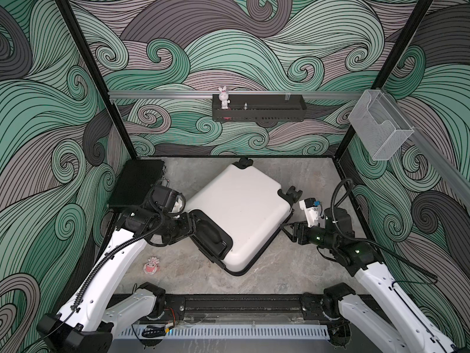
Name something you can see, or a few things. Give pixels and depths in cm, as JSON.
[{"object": "white pink bunny figurine", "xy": [223, 95], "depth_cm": 90.1}, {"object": "black base rail", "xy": [179, 307], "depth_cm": 74.4}]
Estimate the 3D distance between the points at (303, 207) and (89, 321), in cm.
61.0
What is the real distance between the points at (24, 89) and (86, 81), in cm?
30.5
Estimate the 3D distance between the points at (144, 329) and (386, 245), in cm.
100.2
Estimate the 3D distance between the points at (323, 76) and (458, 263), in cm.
79.1
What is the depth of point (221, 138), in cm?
118.6
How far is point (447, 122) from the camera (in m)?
0.66
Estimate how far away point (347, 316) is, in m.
0.60
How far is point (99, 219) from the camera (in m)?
0.95
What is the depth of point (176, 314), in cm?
72.9
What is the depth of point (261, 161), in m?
1.22
